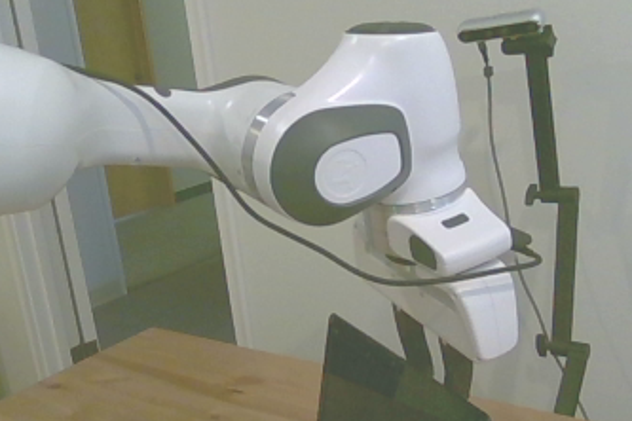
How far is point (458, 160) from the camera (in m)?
0.583
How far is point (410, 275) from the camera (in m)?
0.640
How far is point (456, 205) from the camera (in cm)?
58.3
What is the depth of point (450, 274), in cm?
54.9
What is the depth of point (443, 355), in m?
0.647
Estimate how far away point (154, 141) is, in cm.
57.6
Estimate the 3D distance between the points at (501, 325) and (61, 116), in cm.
35.0
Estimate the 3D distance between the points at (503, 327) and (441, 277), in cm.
6.0
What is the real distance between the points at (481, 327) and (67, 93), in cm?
33.6
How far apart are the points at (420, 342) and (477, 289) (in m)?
0.165
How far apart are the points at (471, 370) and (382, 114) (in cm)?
25.6
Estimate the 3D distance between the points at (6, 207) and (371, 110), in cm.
24.9
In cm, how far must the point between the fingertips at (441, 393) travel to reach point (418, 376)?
2.8
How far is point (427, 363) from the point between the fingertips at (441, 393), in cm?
3.2
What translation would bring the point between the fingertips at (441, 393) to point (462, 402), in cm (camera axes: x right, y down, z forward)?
1.0, 0.1, -3.6
